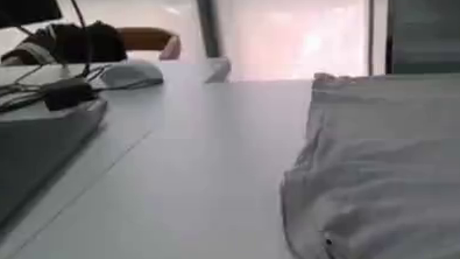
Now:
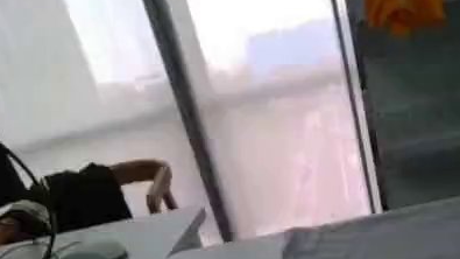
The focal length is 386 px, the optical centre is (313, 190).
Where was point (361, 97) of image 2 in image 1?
out of view
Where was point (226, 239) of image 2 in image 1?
hidden
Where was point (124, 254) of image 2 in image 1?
[161, 79]
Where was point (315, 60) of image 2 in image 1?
out of view
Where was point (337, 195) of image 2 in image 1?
hidden
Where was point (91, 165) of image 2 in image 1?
[98, 22]
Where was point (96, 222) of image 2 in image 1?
hidden
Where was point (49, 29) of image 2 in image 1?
out of view
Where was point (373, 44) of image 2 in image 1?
out of view
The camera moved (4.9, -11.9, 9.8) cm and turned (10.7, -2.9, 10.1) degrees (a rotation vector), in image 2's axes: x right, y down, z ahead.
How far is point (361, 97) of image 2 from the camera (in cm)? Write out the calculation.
Match in image 1: out of view, so can't triangulate
Estimated depth: about 88.2 cm
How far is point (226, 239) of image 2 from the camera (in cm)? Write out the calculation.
Match in image 1: hidden, so can't triangulate
Estimated depth: about 183.6 cm
